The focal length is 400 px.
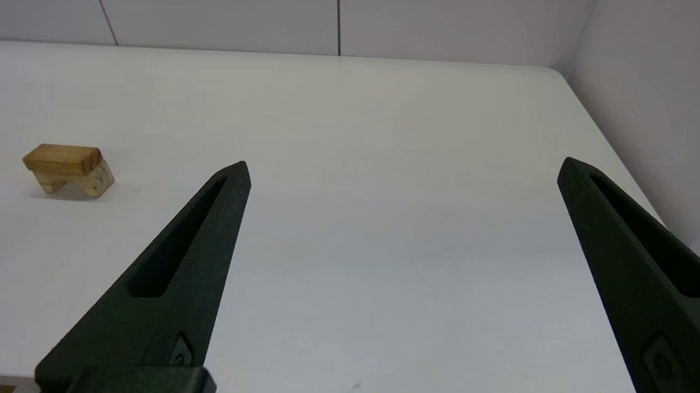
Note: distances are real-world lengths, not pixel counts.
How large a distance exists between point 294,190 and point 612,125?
42.4 cm

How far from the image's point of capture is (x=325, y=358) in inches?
11.02

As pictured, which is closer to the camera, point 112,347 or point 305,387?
point 112,347

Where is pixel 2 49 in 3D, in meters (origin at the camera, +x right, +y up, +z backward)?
(-0.594, 0.253, -0.706)

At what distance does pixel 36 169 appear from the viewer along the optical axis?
1.266 feet

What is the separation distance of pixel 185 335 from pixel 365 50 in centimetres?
62.8

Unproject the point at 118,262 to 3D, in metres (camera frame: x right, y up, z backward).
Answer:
(-0.195, -0.056, -0.347)

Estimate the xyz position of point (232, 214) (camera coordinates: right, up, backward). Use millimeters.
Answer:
(-32, -5, -110)

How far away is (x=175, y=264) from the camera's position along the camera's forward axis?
0.09m

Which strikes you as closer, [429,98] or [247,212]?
[247,212]

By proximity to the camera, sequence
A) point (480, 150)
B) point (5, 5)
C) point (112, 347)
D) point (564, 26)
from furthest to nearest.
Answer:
point (5, 5) → point (564, 26) → point (480, 150) → point (112, 347)

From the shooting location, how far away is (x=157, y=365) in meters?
0.07

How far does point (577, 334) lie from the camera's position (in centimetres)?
28.9

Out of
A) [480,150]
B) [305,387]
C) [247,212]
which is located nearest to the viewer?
[305,387]

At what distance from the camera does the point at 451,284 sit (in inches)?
12.81

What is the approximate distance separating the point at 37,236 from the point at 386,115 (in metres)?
0.40

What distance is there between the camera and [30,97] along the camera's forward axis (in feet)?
1.89

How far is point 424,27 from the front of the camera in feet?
2.01

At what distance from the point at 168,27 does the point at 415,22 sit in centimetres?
39.9

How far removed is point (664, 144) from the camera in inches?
16.39

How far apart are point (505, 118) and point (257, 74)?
1.244ft

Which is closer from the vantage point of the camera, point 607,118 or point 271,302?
point 271,302

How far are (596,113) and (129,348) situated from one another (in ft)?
2.08
